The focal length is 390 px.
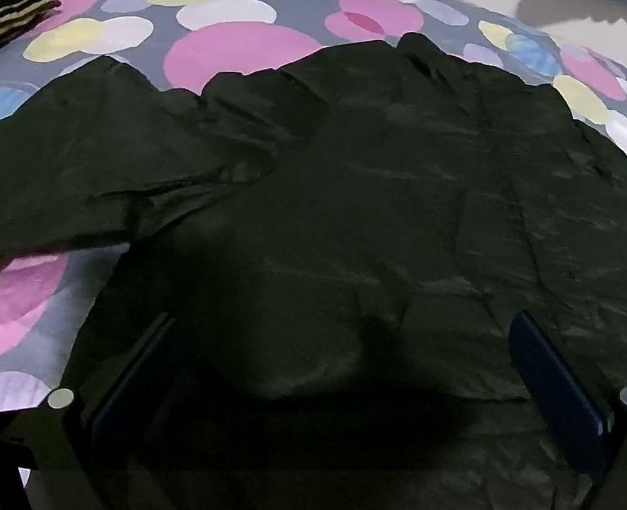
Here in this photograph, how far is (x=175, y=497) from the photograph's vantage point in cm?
12.6

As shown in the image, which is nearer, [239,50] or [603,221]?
[603,221]

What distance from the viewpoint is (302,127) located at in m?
0.267

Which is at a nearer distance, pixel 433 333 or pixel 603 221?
pixel 433 333

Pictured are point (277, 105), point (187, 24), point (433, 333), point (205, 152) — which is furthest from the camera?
point (187, 24)

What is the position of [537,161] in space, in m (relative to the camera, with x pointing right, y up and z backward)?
(0.203, 0.081, -0.310)

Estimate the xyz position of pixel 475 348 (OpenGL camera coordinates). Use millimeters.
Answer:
(79, -48, -183)

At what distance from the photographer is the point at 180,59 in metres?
0.334

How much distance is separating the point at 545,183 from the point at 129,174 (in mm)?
316

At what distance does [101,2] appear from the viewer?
0.391 metres

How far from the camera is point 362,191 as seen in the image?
239mm

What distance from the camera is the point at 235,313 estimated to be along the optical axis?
0.175 m

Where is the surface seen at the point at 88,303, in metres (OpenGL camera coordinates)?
(-0.118, -0.028, -0.183)

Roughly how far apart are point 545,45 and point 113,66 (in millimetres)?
649

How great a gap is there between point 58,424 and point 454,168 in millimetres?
282

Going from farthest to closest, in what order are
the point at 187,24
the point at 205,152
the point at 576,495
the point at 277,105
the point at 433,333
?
the point at 187,24 > the point at 277,105 > the point at 205,152 > the point at 433,333 > the point at 576,495

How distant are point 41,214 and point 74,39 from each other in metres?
0.298

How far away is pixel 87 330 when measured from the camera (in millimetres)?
163

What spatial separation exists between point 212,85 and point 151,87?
2.31 inches

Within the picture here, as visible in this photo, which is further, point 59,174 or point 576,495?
point 59,174

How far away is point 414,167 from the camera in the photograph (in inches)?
10.43

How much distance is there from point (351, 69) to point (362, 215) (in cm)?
16.2

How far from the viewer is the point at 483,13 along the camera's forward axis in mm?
540
